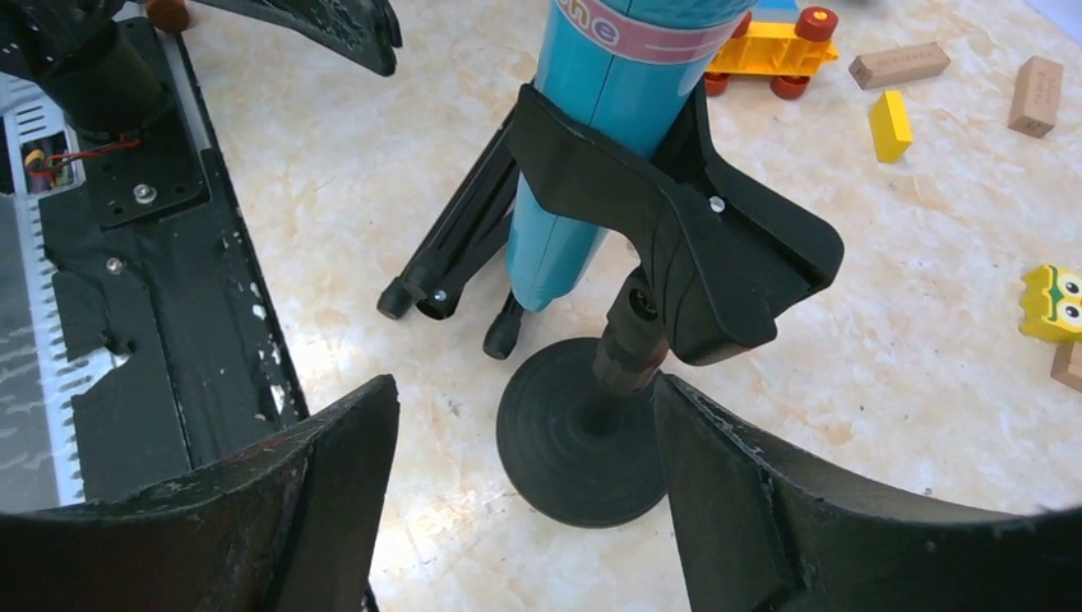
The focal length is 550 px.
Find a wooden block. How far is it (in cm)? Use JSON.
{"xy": [884, 69], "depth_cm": 44.4}
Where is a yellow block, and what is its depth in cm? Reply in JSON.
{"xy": [892, 134], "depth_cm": 40.6}
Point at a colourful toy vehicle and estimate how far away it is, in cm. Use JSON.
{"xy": [778, 50], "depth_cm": 41.6}
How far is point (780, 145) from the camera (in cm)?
42.4
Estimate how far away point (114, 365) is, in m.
0.325
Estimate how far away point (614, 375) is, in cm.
20.7
